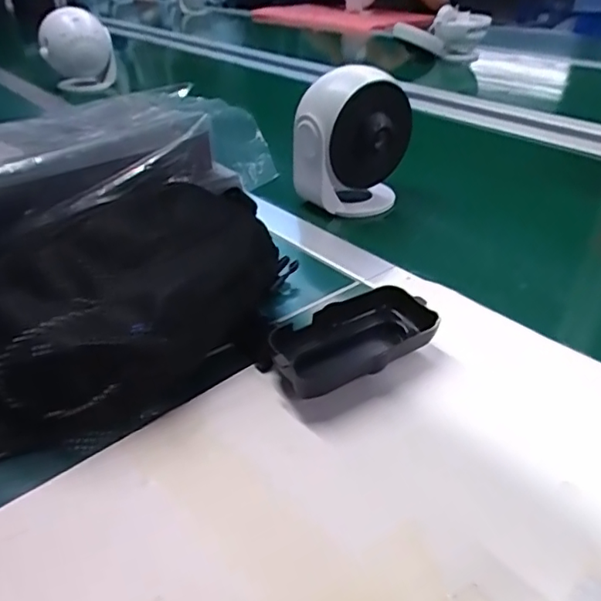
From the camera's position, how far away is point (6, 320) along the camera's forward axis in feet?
1.025

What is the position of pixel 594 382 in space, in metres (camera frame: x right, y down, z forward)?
(0.179, 0.050, 0.345)

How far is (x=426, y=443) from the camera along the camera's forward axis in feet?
1.026

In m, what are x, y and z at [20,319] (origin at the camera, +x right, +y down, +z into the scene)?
(-0.154, 0.010, 0.310)

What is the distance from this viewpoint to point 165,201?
0.407 m

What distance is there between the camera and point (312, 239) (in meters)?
0.567

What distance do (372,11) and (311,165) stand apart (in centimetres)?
138.6

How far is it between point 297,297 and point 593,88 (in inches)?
39.49

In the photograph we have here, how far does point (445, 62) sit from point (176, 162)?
926 millimetres

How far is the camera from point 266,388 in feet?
1.146

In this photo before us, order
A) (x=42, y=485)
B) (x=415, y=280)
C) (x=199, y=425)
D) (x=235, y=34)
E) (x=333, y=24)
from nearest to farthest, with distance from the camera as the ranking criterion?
1. (x=42, y=485)
2. (x=199, y=425)
3. (x=415, y=280)
4. (x=333, y=24)
5. (x=235, y=34)

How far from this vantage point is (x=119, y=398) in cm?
32.6

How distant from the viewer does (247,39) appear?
2.095 m

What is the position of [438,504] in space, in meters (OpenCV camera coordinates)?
(0.068, 0.101, 0.280)

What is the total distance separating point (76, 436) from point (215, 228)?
0.174 meters

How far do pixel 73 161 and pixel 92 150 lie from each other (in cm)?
1.7

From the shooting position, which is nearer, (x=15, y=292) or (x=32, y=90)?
(x=15, y=292)

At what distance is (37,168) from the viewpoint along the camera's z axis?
0.397 metres

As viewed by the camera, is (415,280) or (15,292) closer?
(15,292)

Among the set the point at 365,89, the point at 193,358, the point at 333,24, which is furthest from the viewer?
the point at 333,24

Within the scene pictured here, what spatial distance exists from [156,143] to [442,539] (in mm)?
347

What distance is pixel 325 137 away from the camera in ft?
1.705

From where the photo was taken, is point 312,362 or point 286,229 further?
point 286,229
